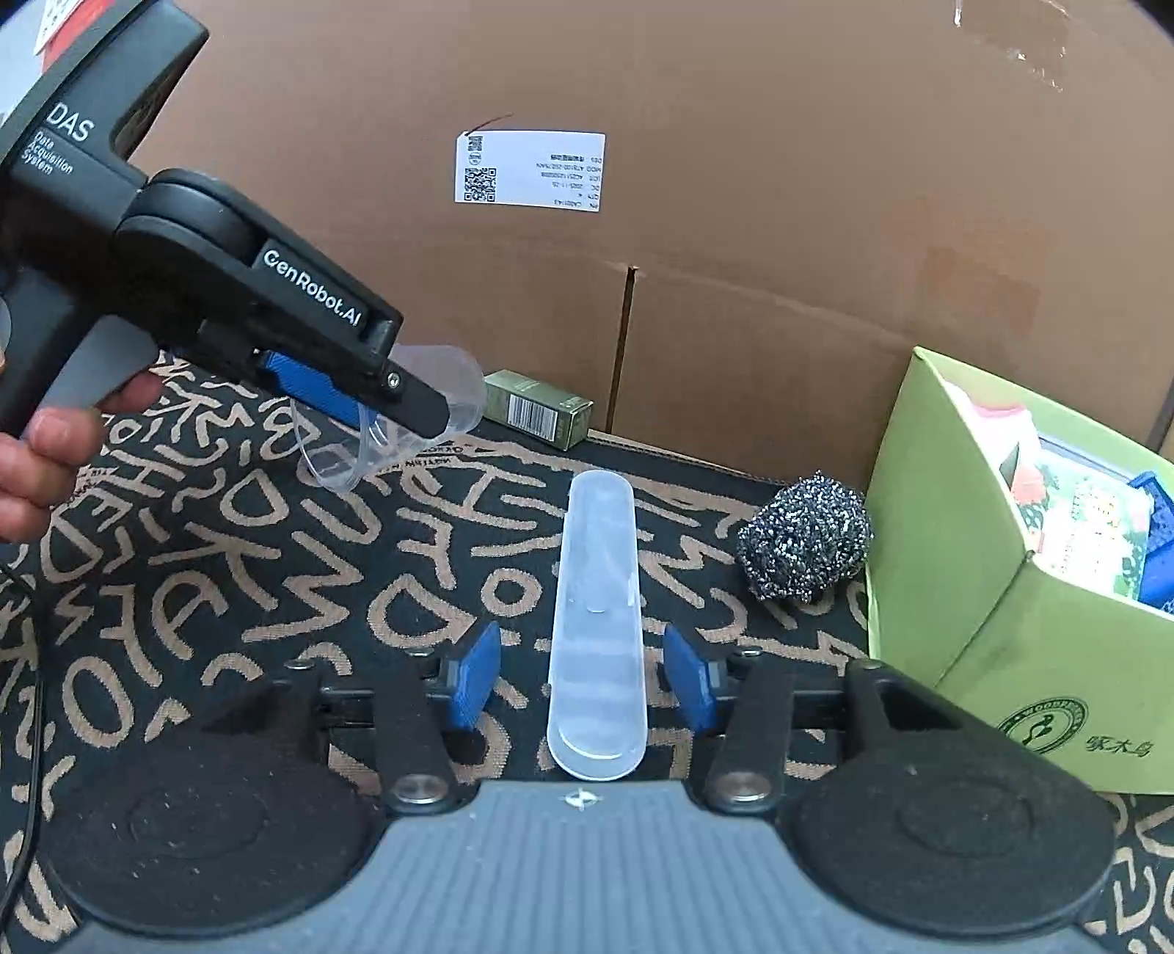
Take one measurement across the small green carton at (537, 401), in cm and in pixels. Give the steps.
Real size ~ 3.1 cm
Endpoints: (525, 434), (544, 383)
Size in the image = sqrt((544 - 525)**2 + (434 - 383)**2) = 54 px
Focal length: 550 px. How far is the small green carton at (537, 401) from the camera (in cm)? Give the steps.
Distance from the camera = focal length * real size / size in the image = 550 * 3.1 / 54 = 31.6 cm
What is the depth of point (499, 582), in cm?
20.5
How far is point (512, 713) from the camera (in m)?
0.160
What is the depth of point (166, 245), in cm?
8.2
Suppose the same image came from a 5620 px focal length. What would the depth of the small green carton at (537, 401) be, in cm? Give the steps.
Distance from the camera = focal length * real size / size in the image = 5620 * 3.1 / 54 = 322.6 cm
